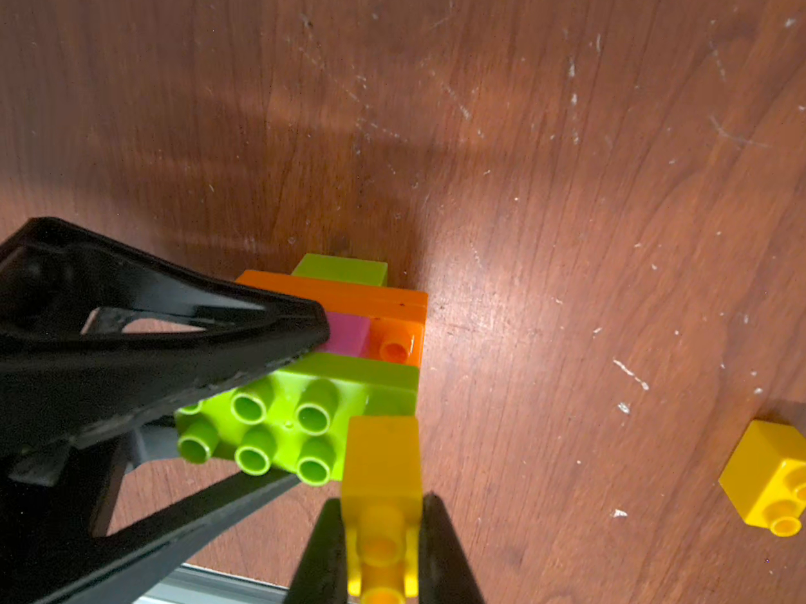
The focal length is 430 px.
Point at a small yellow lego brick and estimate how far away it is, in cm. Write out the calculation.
Pixel: (776, 473)
Opposite edges: (749, 524), (801, 434)
Span in the image = √((801 - 749)² + (524 - 434)²) = 104 px
Physical span ≈ 3.6 cm
Distance = focal length · physical span / span in the image = 430 · 3.6 / 104 = 14.9 cm
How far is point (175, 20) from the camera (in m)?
0.141
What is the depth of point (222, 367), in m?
0.107
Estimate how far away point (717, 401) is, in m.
0.166
